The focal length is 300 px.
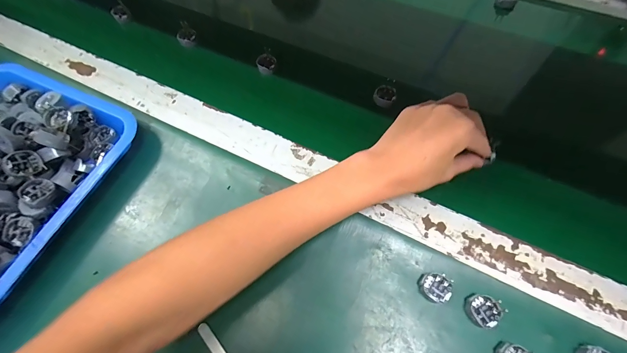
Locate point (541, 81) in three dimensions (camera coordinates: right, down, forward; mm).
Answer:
(498, -207, 658)

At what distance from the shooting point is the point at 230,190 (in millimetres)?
345

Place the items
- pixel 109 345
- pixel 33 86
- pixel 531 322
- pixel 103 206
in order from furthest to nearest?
pixel 33 86, pixel 103 206, pixel 531 322, pixel 109 345

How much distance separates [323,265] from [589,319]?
9.73 inches

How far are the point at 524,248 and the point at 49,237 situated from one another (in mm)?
483

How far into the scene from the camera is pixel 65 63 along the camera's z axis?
0.45 metres

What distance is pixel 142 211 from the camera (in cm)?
34.4

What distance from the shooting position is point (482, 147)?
309 millimetres

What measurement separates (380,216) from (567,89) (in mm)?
607

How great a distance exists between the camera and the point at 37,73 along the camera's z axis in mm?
445

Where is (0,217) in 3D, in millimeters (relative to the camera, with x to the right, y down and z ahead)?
(-329, 44, 317)

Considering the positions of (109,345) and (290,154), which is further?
(290,154)

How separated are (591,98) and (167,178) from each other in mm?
819

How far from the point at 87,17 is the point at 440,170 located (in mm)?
523

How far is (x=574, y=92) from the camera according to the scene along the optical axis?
25.16 inches

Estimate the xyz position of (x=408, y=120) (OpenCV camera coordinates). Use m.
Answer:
(0.096, -0.057, 0.304)

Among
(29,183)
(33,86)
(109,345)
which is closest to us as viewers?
(109,345)

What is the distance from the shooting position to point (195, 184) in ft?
1.16

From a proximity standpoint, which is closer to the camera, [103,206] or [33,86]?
[103,206]

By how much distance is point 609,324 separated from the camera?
272 millimetres

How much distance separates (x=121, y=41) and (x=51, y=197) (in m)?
0.25

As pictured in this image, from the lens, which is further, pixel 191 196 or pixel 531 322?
pixel 191 196

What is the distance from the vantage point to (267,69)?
432mm
